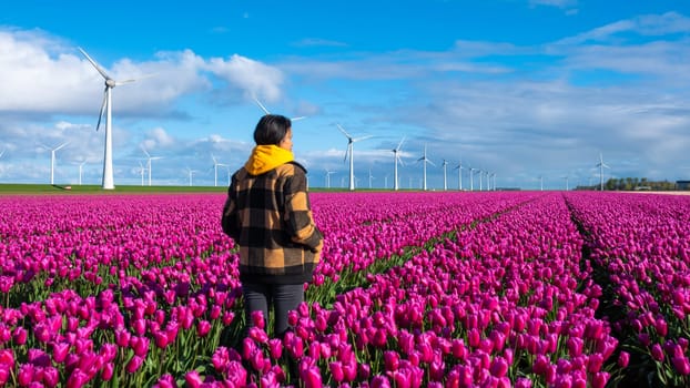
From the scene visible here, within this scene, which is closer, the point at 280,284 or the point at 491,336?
the point at 491,336

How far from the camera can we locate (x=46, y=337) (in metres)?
4.23

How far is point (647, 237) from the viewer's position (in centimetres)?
1159

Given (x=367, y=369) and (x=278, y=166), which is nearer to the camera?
(x=367, y=369)

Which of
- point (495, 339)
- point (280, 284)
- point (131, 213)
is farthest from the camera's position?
point (131, 213)

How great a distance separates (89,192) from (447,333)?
60.1 m

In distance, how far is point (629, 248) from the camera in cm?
956

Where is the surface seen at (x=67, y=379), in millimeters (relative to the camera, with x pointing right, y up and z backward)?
(-1698, -1135, -3697)

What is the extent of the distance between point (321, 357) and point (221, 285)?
2.44 metres

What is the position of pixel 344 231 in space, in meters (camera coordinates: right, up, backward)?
(-0.01, -0.88, -14.29)

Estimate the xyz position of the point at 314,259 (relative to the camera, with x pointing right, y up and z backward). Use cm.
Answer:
(-26, -57, -525)

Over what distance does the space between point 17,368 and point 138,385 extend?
3.09 ft

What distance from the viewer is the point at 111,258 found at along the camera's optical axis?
914cm

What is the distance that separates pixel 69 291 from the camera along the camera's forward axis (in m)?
5.54

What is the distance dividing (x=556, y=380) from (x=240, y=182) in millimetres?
2963

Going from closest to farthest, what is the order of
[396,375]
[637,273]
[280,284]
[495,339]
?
[396,375] → [495,339] → [280,284] → [637,273]

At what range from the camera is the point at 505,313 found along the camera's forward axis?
499cm

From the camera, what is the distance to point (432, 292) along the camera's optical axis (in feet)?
21.1

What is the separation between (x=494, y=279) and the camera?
6.95 meters

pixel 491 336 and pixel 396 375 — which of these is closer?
pixel 396 375

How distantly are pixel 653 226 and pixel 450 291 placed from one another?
9844 millimetres

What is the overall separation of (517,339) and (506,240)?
19.8 feet

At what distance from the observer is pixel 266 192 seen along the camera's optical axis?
16.3 ft
